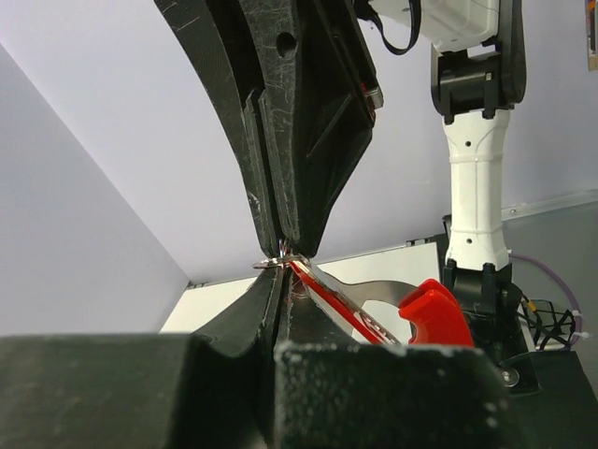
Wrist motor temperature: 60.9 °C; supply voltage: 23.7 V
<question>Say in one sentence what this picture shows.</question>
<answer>A close-up from a robot's wrist shows black gripper parts meeting around a thin item with red parts, with a white and black robot arm behind.</answer>
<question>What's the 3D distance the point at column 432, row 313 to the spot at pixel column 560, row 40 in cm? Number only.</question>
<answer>61.8</answer>
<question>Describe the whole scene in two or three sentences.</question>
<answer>Black gripper parts come in from the top and bottom of the view and meet near the middle, where there is a thin item with red and metallic parts. A jointed white and black robot arm stands on the right, near a black mesh-like object. The background is made up of plain pale walls and a cream-coloured surface.</answer>
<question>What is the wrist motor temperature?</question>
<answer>The wrist motor temperature is 60.9 °C.</answer>
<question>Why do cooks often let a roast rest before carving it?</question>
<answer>Resting helps the meat keep more of its juices when it is cut.</answer>
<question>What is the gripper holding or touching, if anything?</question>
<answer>It seems to be touching a thin item with red and shiny metallic parts.</answer>
